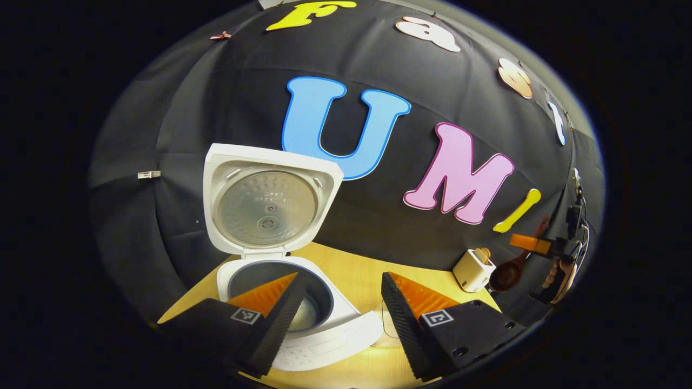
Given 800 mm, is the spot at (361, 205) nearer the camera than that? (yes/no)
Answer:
yes
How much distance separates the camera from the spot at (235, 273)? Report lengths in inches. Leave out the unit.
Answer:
10.4
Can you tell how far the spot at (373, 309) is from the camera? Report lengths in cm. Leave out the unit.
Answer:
43.8
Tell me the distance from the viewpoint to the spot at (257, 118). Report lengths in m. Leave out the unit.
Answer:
0.418
